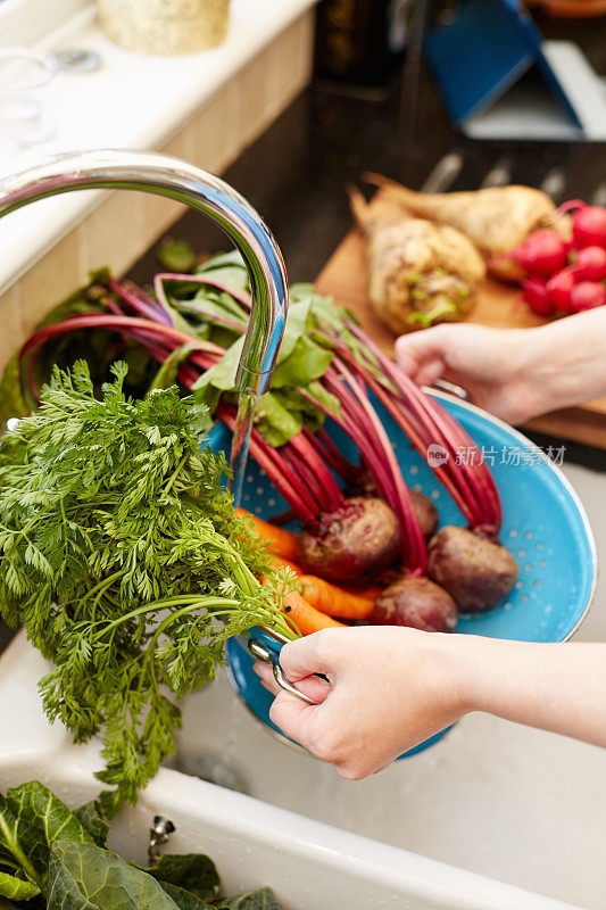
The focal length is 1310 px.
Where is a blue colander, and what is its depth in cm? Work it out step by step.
Position in the image: (523, 531)
Edge pixels: (230, 640), (588, 524)
Span in the image = √((588 - 230)² + (640 - 524)²) = 376 px
Real span ≈ 24.4 cm
Depth = focal length × real span / span in the image = 1310 × 24.4 / 376 = 85.0 cm
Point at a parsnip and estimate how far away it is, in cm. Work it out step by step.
Position in the image: (479, 213)
Edge pixels: (365, 176), (549, 222)
Span in the image = √((549 - 365)² + (222 - 176)²) = 190 px
Real span ≈ 16.0 cm
Depth = focal length × real span / span in the image = 1310 × 16.0 / 190 = 110.3 cm
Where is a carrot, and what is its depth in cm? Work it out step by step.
Position in the image: (335, 598)
Edge pixels: (299, 585), (371, 612)
Span in the image = √((371 - 299)² + (612 - 585)²) = 77 px
Real span ≈ 4.8 cm
Depth = focal length × real span / span in the image = 1310 × 4.8 / 77 = 81.7 cm
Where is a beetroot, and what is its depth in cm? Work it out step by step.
Position in the image: (350, 542)
Edge pixels: (298, 561), (397, 523)
Span in the image = √((397 - 298)² + (561 - 523)²) = 106 px
Real span ≈ 6.7 cm
Depth = focal length × real span / span in the image = 1310 × 6.7 / 106 = 82.8 cm
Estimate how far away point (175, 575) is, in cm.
72.6
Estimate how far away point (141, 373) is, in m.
0.889
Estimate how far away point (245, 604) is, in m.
0.708
